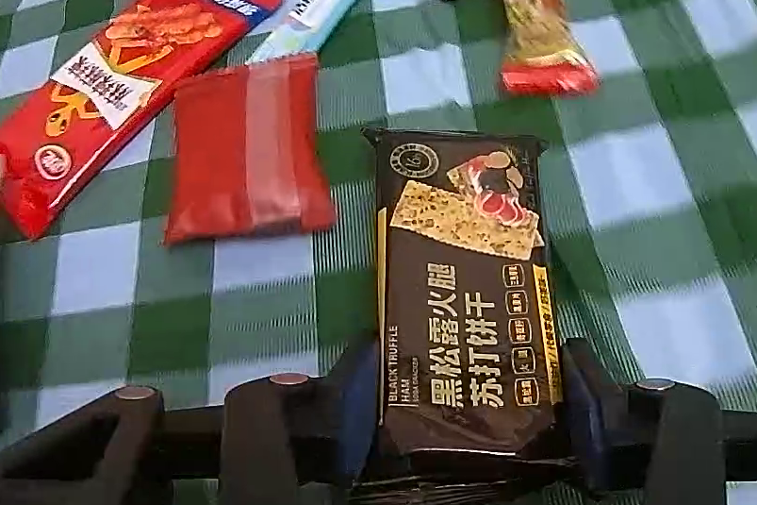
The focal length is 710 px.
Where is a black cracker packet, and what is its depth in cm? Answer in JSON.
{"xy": [472, 389], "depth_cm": 13.0}
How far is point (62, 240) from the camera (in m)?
0.215
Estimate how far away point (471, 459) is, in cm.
11.9
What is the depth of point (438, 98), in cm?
24.1
